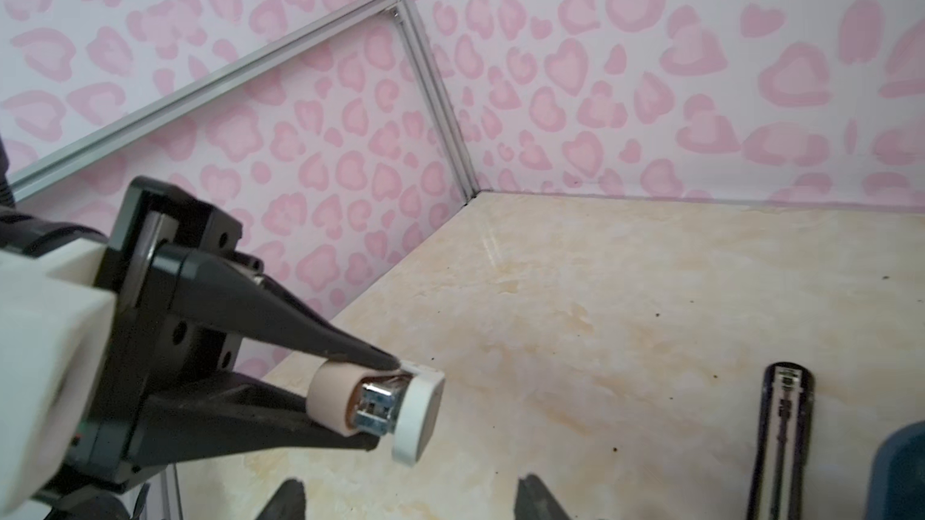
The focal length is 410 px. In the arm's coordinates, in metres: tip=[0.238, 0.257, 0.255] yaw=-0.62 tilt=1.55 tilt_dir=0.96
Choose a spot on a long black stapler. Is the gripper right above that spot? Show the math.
Long black stapler: at (773, 469)
Where the gripper would land: below the picture
Gap right in the picture ~ 0.152 m
Gap up in the picture ~ 0.107 m
Picture right, in the arm's axes = (cos(yaw), sin(yaw)) = (cos(-0.62), sin(-0.62)) = (0.814, -0.581)
Picture up, in the arm's axes = (-sin(yaw), cos(yaw)) = (0.581, 0.814)
Move = gap right * picture right + gap up * picture up = 0.152 * (0.814, -0.581) + 0.107 * (0.581, 0.814) = (0.186, -0.001) m
New position = tip + move = (0.238, 0.257) + (0.186, -0.001) = (0.424, 0.256) m
Distance to move = sqrt(0.186**2 + (-0.001)**2) = 0.186 m
Lined up (within 0.02 m)? 0.186 >= 0.02, so no
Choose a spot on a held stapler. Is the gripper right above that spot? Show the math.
Held stapler: at (376, 409)
Where the gripper would land: below the picture
Gap right in the picture ~ -0.015 m
Gap up in the picture ~ 0.041 m
Picture right, in the arm's axes = (cos(yaw), sin(yaw)) = (cos(-0.62), sin(-0.62)) = (0.814, -0.581)
Picture up, in the arm's axes = (-sin(yaw), cos(yaw)) = (0.581, 0.814)
Move = gap right * picture right + gap up * picture up = -0.015 * (0.814, -0.581) + 0.041 * (0.581, 0.814) = (0.012, 0.042) m
New position = tip + move = (0.238, 0.257) + (0.012, 0.042) = (0.250, 0.299) m
Distance to move = sqrt(0.012**2 + 0.042**2) = 0.044 m
Lined up (within 0.02 m)? 0.044 >= 0.02, so no
